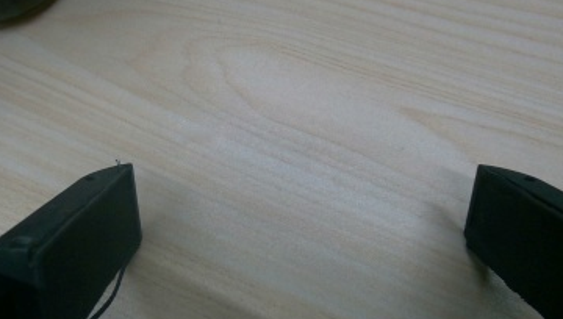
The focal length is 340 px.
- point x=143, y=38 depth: 0.13 metres.
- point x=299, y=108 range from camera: 0.12 metres.
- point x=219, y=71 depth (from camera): 0.12 metres.
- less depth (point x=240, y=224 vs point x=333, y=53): Point x=240, y=224.
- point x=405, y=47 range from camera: 0.13 metres.
